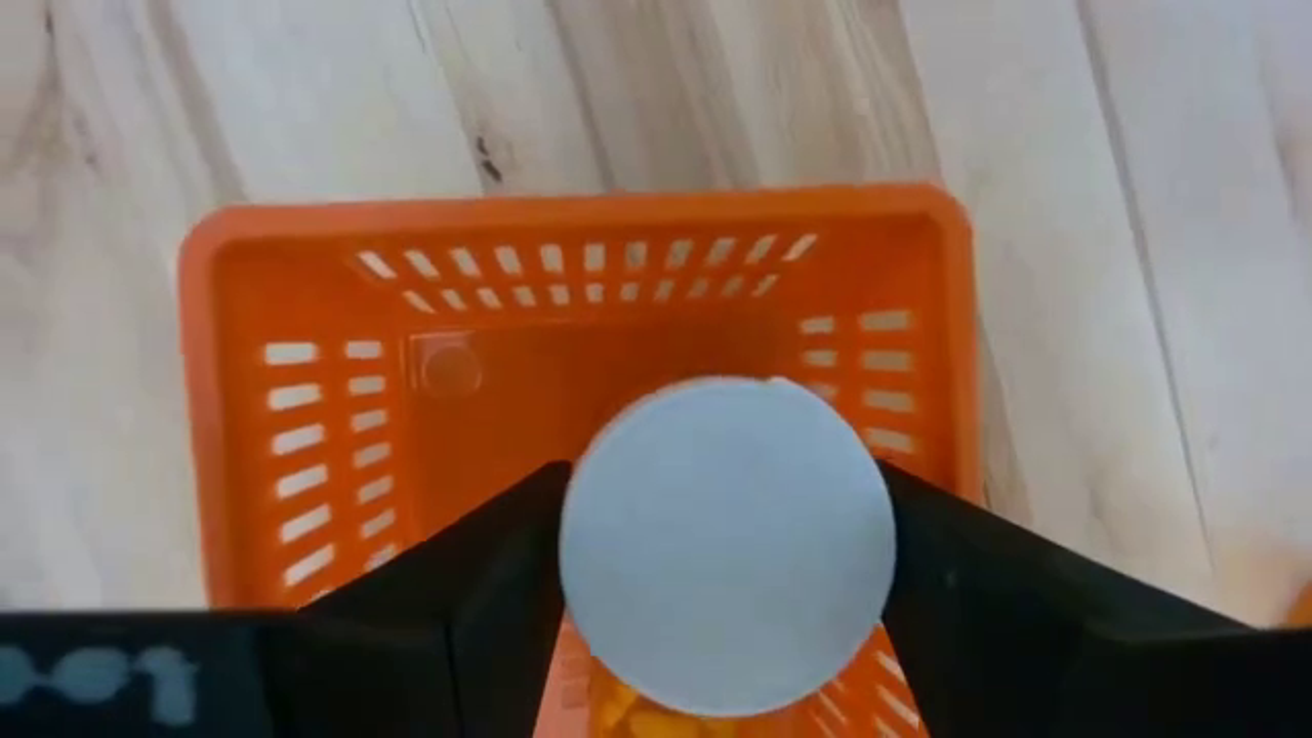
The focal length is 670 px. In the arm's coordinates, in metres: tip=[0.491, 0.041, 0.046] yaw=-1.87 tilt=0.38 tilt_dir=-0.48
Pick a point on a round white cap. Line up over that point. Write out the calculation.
Round white cap: at (730, 538)
Where the gripper would land: (722, 491)
Offset right in the picture ≈ -0.003 m
Offset up in the picture ≈ -0.002 m
Picture right, in the arm's axes = (cos(yaw), sin(yaw)) = (cos(-1.87), sin(-1.87)) = (-0.295, -0.956)
Picture up, in the arm's axes = (-sin(yaw), cos(yaw)) = (0.956, -0.295)
Move = offset right · picture right + offset up · picture up = -0.003 · (-0.295, -0.956) + (-0.002) · (0.956, -0.295) = (-0.001, 0.003) m
Target = tip + move = (0.491, 0.041) + (-0.001, 0.003) = (0.490, 0.044) m
Distance to move = √((-0.001)² + 0.003²) = 0.003 m
Lined up to begin with (within 0.02 m)? 0.003 < 0.02, so yes
